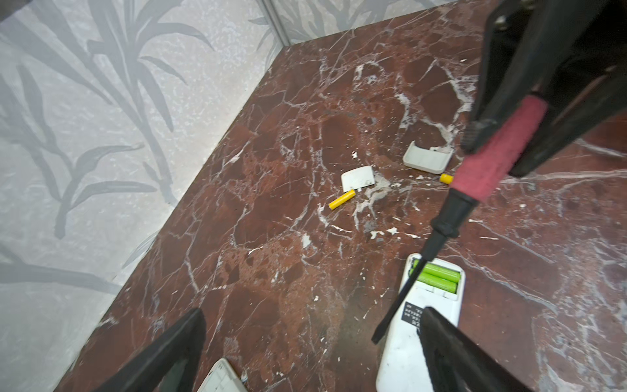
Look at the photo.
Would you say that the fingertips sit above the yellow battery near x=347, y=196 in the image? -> no
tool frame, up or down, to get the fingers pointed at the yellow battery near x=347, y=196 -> down
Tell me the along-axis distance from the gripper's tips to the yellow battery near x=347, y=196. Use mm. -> 231mm
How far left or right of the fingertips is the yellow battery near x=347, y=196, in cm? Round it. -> right by 6cm
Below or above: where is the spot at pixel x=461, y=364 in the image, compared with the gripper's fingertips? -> below
